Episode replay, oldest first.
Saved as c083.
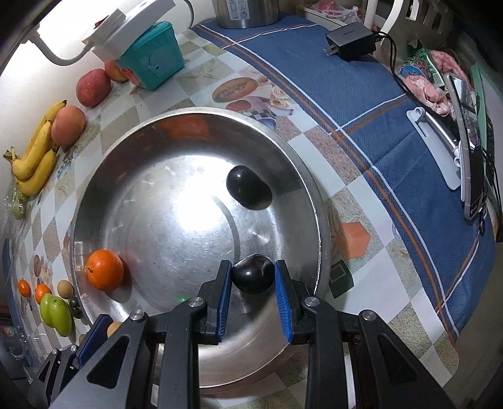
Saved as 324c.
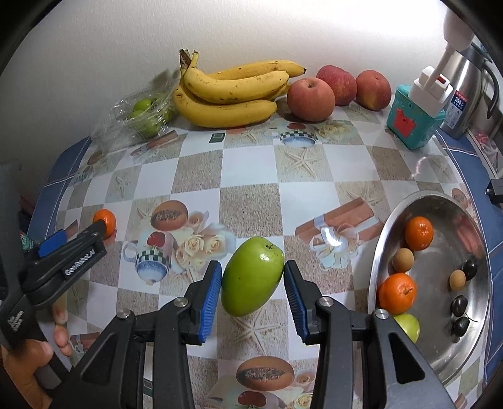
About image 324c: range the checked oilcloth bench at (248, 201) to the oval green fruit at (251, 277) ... 112 mm.
